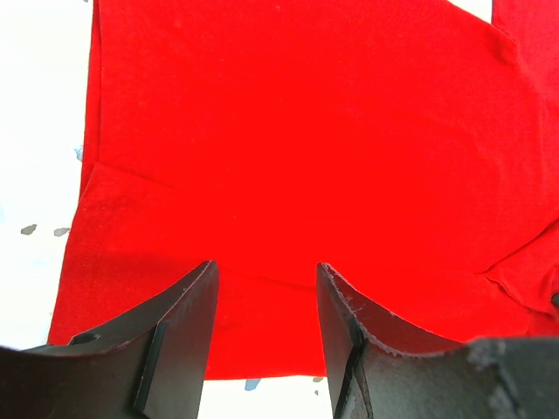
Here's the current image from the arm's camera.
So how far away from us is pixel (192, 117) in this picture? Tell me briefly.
It's roughly 9.2 inches from the lens.
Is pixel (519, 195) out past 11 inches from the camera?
Yep
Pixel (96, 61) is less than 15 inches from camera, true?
Yep
